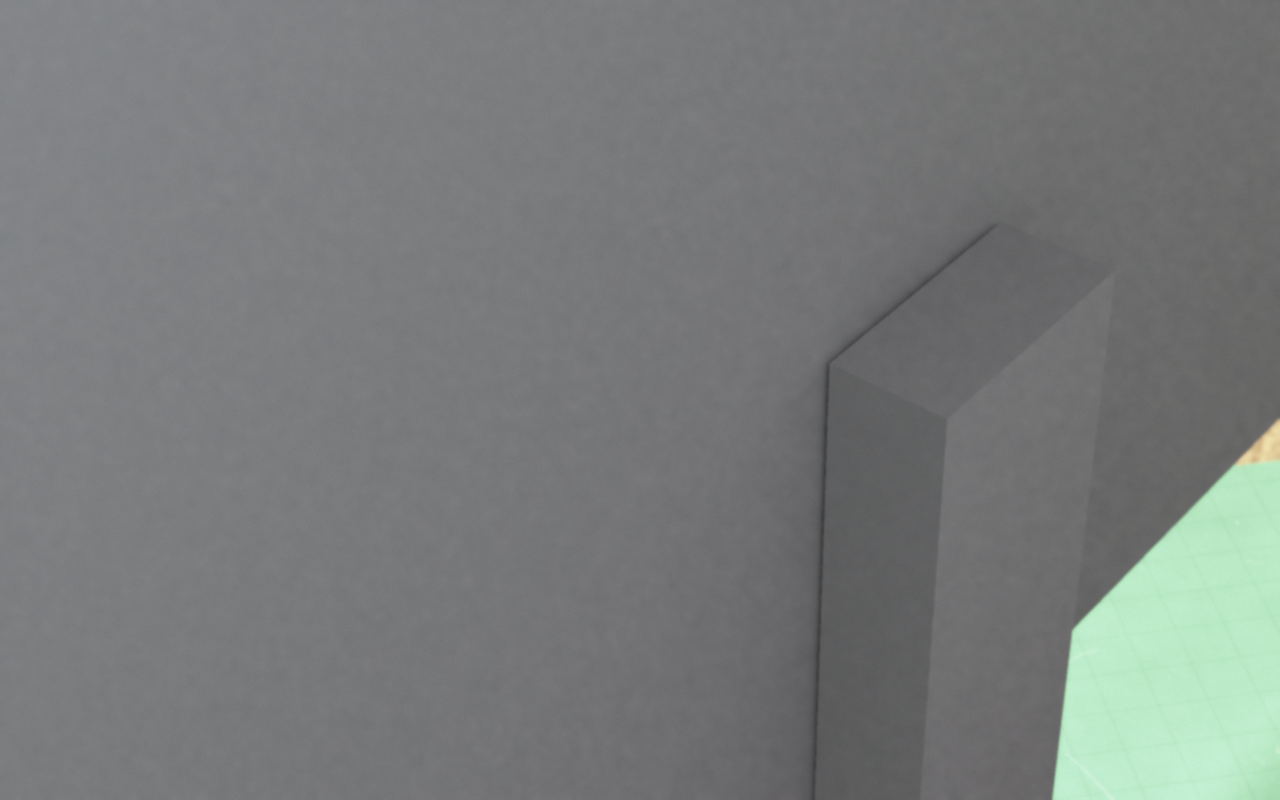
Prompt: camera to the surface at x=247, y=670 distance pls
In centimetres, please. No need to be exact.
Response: 36

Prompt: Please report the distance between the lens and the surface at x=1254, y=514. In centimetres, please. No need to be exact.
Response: 85

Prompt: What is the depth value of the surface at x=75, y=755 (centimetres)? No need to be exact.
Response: 34

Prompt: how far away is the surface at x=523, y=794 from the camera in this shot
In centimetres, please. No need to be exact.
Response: 44

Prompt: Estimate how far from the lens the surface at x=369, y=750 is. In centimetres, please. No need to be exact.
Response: 39

